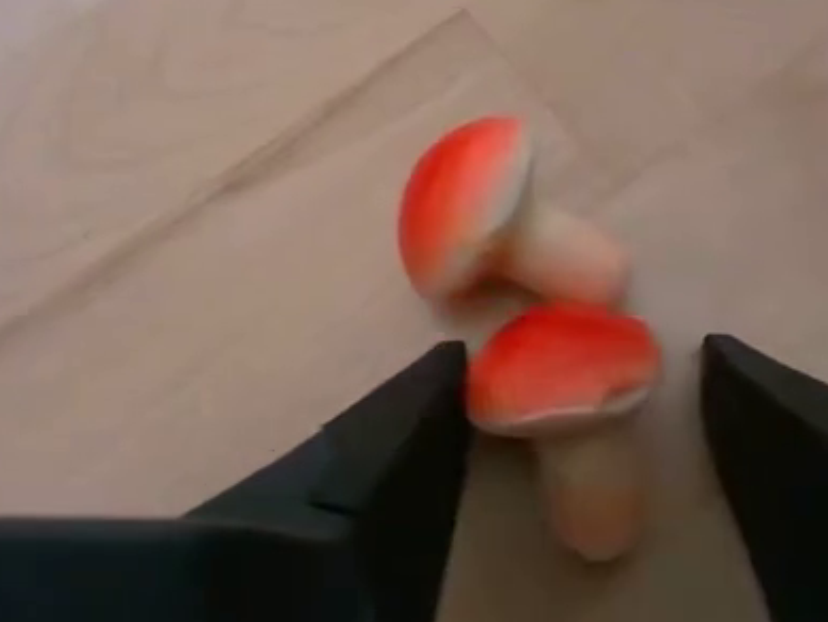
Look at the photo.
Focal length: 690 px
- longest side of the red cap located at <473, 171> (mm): 26
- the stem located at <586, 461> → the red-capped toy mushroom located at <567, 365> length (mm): 16
